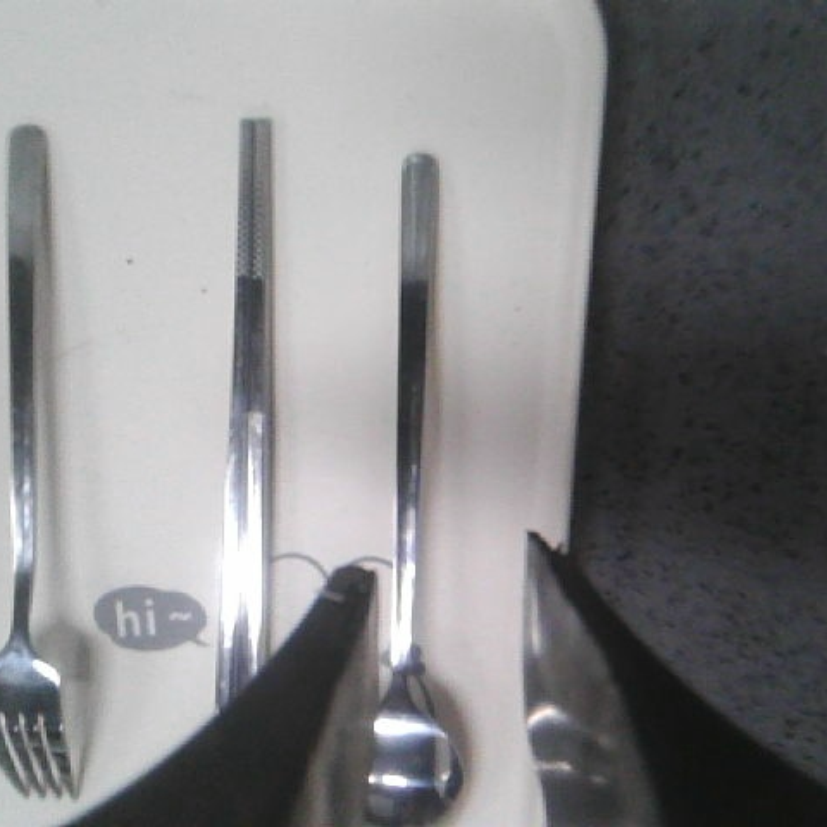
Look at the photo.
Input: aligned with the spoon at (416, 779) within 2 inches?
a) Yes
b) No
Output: b) No
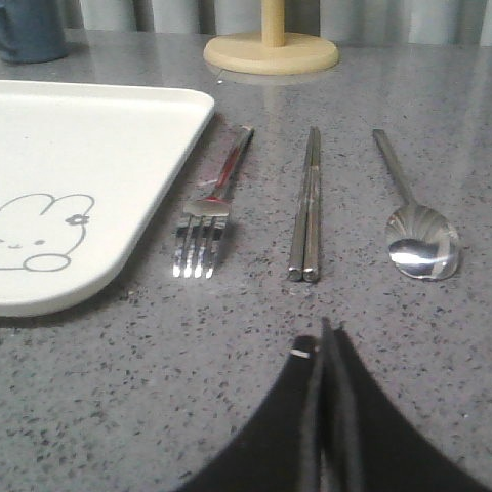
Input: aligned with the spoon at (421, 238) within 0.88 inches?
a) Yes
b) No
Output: b) No
